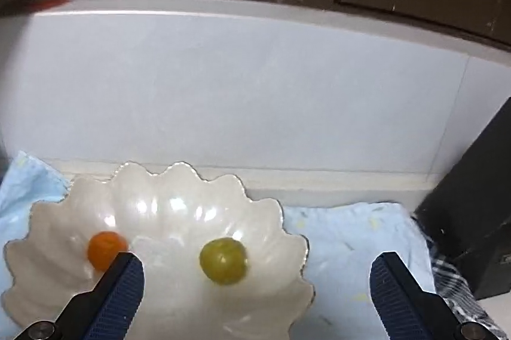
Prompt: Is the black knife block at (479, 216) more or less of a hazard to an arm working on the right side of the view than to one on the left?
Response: more

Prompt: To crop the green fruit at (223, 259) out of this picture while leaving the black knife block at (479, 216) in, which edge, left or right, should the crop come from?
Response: left

